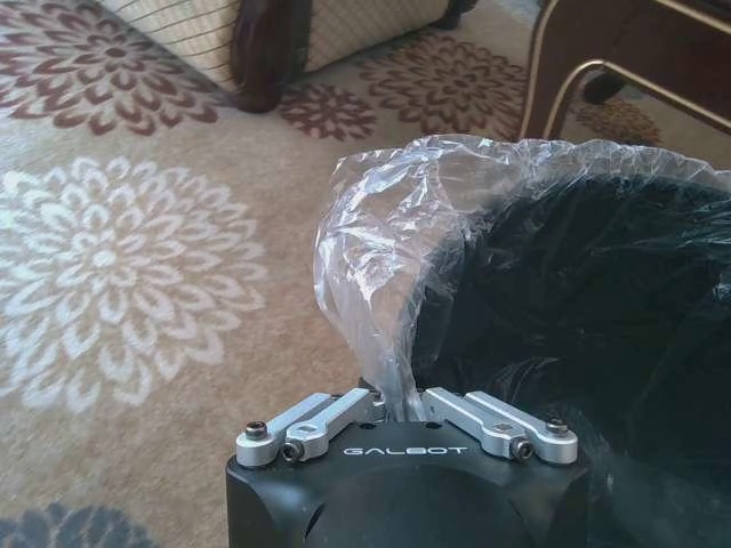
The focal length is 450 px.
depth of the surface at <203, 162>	82.0 centimeters
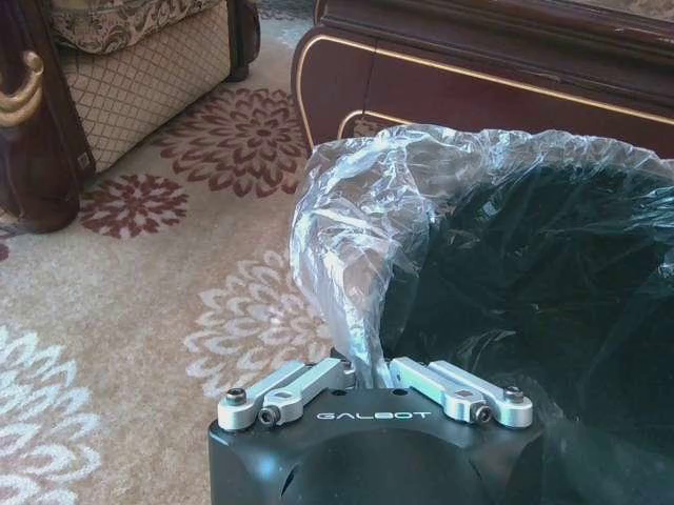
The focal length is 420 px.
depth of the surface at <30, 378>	61.0 centimeters
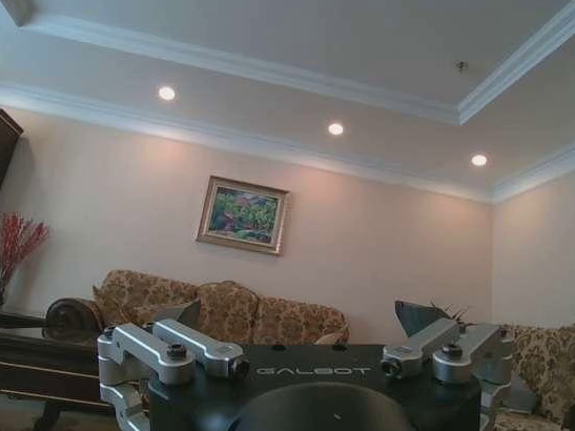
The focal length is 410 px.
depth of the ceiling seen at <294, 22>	281.2 centimeters
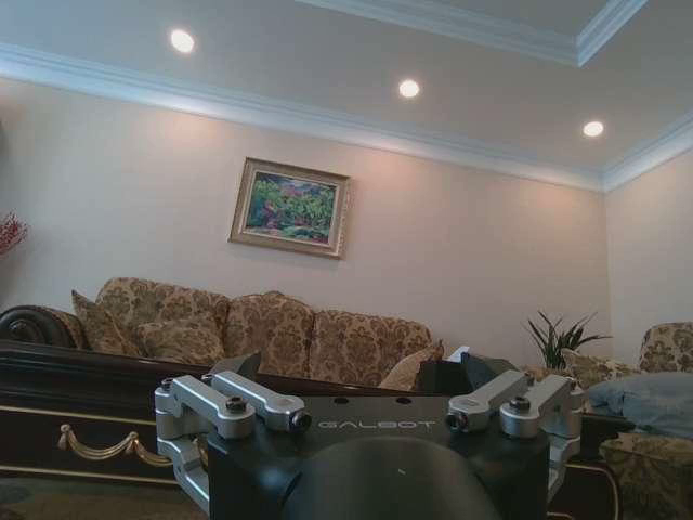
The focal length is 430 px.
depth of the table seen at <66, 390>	73.1 centimeters
